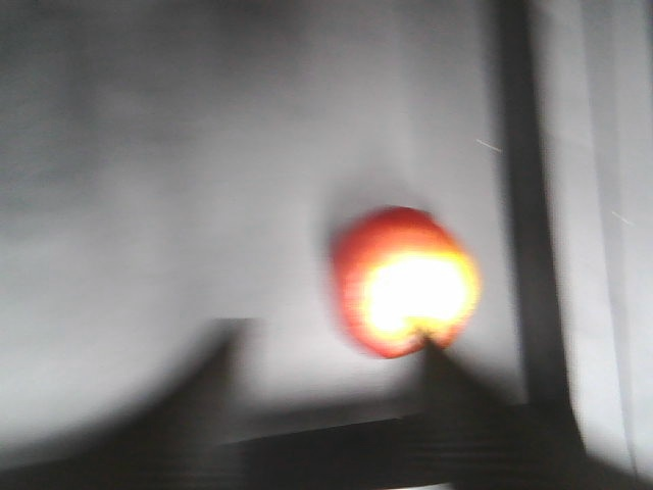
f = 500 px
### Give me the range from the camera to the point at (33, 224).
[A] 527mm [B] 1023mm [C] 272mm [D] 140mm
[C]

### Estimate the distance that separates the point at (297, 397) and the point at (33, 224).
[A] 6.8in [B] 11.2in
[A]

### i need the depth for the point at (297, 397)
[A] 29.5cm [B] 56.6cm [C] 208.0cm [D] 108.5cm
[A]

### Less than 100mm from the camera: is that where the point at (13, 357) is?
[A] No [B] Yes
[A]

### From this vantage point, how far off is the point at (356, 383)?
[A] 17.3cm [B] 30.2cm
[B]

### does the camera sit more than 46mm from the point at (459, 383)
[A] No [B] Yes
[B]

